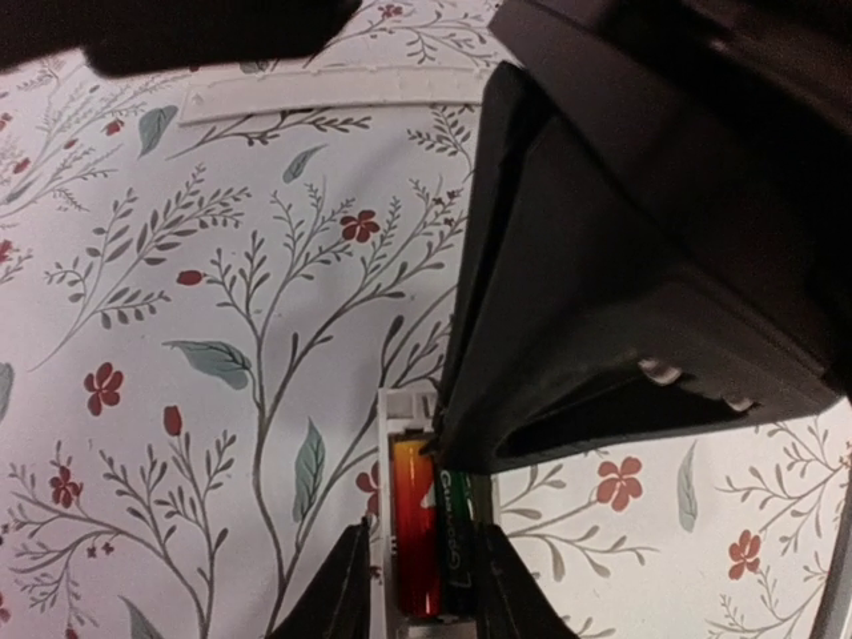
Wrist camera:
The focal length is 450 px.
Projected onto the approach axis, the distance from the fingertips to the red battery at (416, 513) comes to 6 mm.
